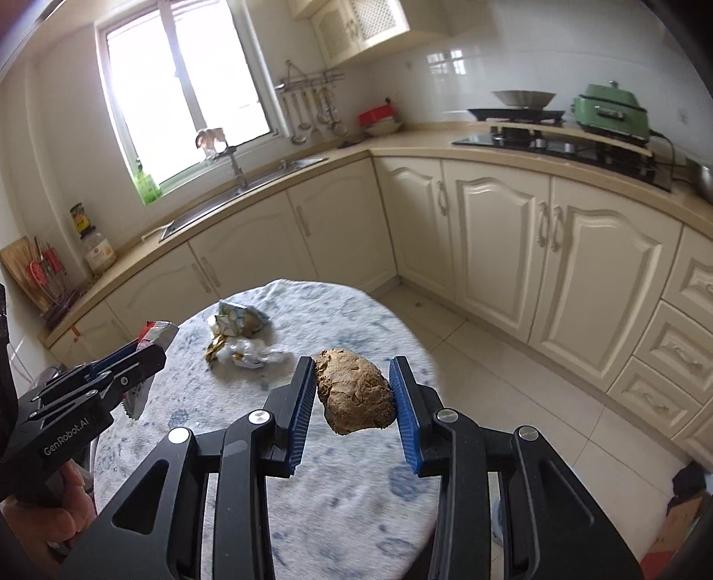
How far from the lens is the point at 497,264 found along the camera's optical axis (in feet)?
2.857

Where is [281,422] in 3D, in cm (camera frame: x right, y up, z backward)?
(-2.1, -3.9, -7.5)

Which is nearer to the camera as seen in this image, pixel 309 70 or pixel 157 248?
pixel 157 248

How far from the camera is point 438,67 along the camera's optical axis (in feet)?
3.424

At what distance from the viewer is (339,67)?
130.4cm

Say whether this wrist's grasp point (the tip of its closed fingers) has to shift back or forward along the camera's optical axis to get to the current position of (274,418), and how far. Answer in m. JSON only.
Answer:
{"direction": "back", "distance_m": 0.052}

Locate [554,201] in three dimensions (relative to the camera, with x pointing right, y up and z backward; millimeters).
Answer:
(546, 246, -560)

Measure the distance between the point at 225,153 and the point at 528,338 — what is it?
5.281 feet

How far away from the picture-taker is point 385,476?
199 mm

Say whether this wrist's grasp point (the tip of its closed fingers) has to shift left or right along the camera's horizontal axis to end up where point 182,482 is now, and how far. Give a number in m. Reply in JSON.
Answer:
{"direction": "left", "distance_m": 0.043}

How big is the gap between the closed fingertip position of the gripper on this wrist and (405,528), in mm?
157

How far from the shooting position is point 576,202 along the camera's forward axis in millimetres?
501

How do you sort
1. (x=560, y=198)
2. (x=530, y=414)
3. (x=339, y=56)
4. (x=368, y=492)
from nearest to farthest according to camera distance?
(x=368, y=492) < (x=560, y=198) < (x=530, y=414) < (x=339, y=56)

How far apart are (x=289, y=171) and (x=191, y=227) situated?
0.531 meters

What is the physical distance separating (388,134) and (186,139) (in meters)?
1.191

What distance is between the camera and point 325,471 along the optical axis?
215mm

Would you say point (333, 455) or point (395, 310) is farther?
point (395, 310)

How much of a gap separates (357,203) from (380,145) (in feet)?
0.977

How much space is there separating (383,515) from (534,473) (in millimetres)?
182

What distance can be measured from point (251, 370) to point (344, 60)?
165.8cm

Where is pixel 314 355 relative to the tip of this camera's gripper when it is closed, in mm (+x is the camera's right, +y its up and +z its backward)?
(-46, -42, -213)

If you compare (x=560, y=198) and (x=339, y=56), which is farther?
(x=339, y=56)

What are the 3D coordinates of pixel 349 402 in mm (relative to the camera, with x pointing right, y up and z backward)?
(0, -40, -97)

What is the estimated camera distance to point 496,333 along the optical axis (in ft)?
3.490

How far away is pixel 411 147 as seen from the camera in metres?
0.917

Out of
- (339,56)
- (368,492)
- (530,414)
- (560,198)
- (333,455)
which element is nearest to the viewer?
(368,492)

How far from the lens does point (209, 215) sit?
878mm
